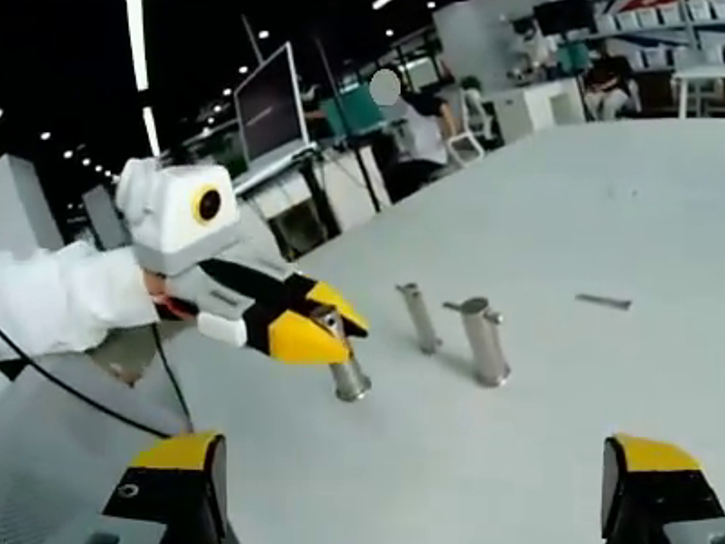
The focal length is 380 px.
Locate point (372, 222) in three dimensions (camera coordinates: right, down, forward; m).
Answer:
(0.019, -0.097, 0.747)

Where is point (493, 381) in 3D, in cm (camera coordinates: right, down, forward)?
(9.1, 7.7, 25.1)

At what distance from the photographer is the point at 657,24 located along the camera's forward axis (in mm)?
3096

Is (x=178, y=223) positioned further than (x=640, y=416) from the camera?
Yes

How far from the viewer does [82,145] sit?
392.9cm

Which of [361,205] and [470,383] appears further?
[361,205]

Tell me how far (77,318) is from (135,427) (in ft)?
0.386

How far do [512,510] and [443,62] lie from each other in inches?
221.66

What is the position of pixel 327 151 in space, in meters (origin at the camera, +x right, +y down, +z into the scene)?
(-0.223, -0.737, 2.272)

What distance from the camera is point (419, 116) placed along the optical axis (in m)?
2.337

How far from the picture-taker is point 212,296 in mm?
236

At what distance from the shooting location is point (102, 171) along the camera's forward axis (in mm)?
4231

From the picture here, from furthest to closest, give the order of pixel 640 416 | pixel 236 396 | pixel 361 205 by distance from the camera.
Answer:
pixel 361 205 > pixel 236 396 > pixel 640 416

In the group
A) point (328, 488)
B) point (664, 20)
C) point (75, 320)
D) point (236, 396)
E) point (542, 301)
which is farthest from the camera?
point (664, 20)

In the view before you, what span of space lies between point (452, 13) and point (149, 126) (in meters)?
4.405

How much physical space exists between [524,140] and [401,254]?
2.296ft

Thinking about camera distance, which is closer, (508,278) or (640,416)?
(640,416)

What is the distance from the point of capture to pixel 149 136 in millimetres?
4273

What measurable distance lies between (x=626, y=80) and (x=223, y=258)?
5.277 meters

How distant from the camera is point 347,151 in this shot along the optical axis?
220.6 centimetres

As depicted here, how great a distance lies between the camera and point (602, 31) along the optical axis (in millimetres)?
3747

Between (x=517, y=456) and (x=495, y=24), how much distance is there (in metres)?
5.708

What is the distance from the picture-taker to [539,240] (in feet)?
1.381
